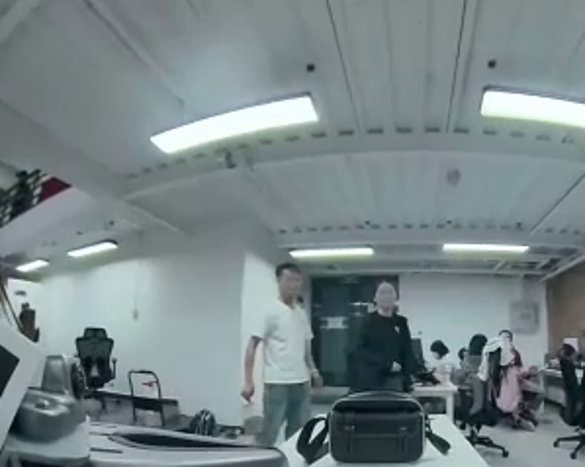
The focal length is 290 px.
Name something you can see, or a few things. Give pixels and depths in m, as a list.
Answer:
- bag (376,426): 0.584 m

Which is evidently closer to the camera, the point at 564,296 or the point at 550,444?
the point at 550,444

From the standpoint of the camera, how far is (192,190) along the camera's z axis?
3.815 m

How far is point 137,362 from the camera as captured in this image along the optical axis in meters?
4.231

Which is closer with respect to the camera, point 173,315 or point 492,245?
point 492,245

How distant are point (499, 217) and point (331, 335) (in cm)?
348.0

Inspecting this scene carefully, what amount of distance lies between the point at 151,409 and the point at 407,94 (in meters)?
3.773

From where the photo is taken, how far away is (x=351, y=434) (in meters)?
0.592

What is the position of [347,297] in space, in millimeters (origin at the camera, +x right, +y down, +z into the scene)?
(969, 1160, 5387)

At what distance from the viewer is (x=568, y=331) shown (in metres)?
3.163

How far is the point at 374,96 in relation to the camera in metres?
2.205

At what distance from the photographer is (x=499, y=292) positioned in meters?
4.168

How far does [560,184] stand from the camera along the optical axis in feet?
7.835

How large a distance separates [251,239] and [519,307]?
4456 millimetres

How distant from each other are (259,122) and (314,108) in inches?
14.16

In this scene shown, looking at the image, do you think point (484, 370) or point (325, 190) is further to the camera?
point (325, 190)

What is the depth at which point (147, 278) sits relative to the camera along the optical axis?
4.669 meters

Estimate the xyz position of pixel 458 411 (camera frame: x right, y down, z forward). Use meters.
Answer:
(1.398, 1.529, 1.977)
